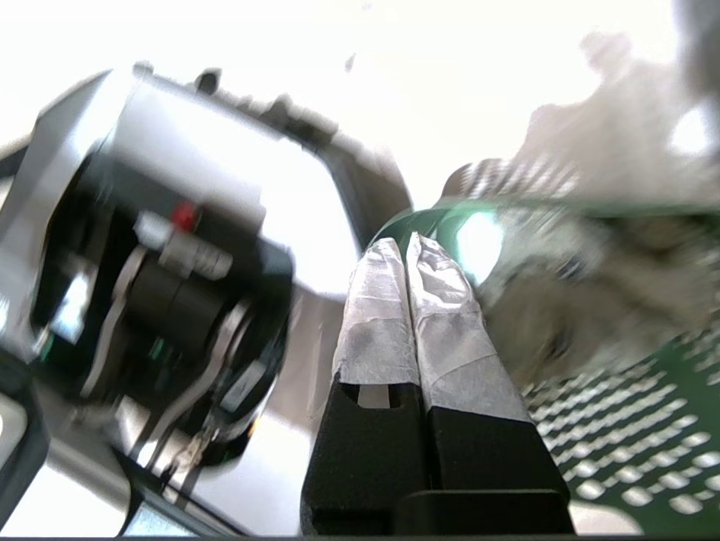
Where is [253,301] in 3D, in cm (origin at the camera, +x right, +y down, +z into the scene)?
(-13.9, 4.1, 64.2)

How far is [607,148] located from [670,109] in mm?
79

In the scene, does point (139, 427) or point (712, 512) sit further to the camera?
point (139, 427)

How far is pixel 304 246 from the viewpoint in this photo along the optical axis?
509 millimetres

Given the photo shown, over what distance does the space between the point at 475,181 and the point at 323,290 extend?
11.35 inches

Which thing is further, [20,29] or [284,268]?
[20,29]

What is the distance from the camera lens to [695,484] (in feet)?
1.528

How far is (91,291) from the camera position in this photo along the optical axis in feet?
2.319

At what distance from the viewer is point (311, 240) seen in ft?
1.646

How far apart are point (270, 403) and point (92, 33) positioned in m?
0.633

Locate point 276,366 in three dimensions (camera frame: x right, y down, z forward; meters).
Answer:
(-0.099, 0.114, 0.585)

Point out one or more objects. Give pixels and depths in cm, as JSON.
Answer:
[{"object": "laundry", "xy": [598, 301], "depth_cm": 61.2}]

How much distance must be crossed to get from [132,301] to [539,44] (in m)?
0.629

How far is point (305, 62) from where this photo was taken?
27.15 inches

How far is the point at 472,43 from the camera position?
0.629 m

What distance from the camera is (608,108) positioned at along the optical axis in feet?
1.982

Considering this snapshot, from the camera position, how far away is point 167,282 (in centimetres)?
65.7
